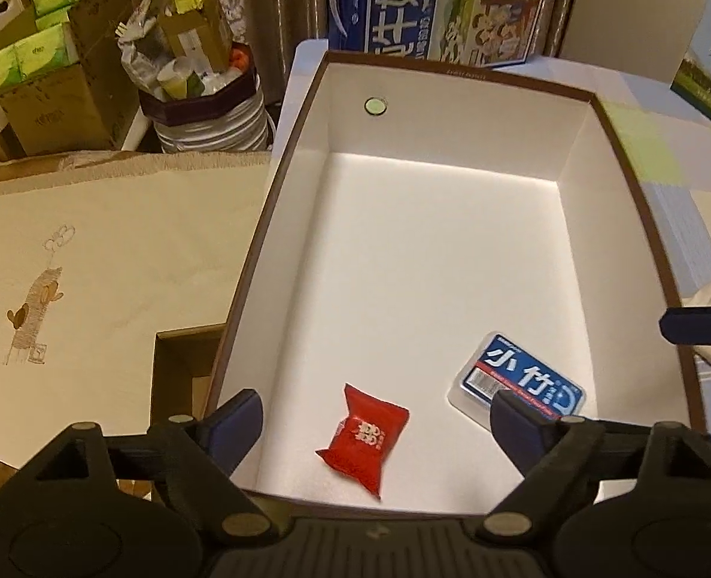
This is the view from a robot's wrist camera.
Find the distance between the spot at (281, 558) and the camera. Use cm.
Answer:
5.2 cm.
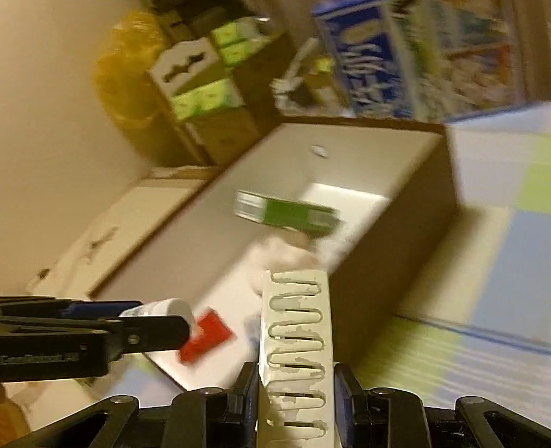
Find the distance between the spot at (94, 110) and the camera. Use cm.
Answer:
154.3 cm.
